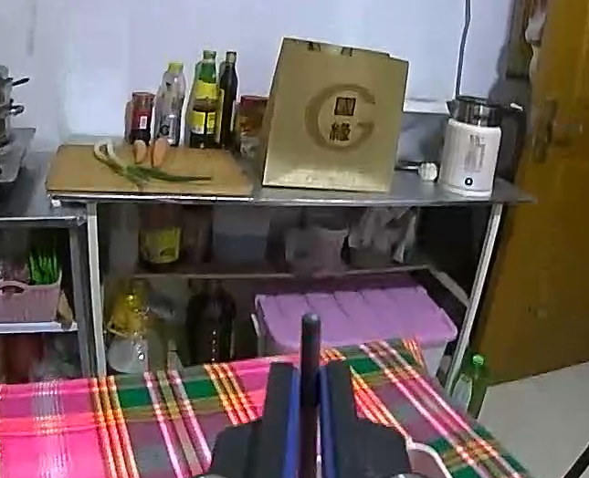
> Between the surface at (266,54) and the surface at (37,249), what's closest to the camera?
surface at (37,249)
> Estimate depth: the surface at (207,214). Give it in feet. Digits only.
5.0
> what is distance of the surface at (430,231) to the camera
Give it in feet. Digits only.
5.8
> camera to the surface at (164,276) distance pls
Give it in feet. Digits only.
5.0
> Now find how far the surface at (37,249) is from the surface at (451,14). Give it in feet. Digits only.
4.5
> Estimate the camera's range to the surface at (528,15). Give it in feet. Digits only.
5.3
